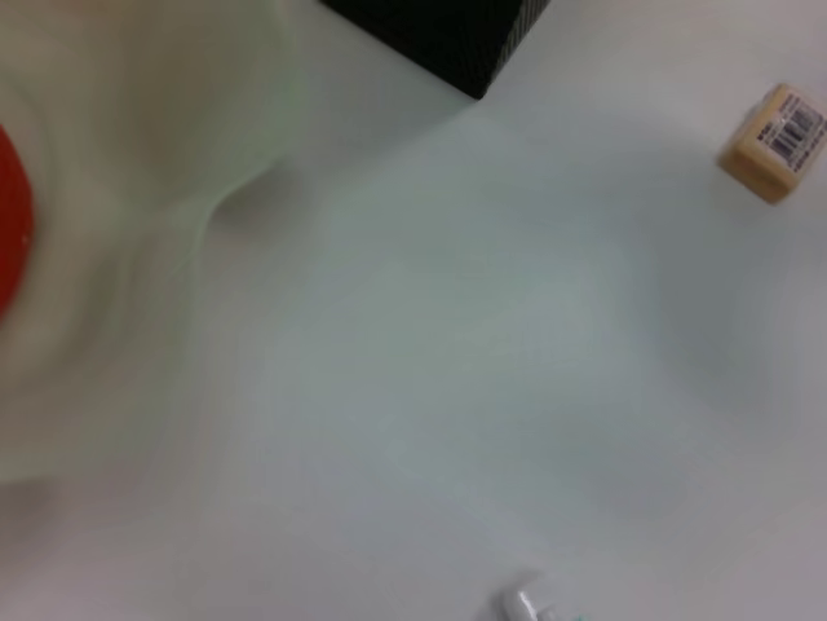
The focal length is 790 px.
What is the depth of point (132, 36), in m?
0.213
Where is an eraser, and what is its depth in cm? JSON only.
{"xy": [774, 126], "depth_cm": 24.2}
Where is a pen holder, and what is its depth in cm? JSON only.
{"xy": [451, 39], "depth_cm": 22.7}
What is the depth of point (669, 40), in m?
0.261
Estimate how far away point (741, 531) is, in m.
0.211
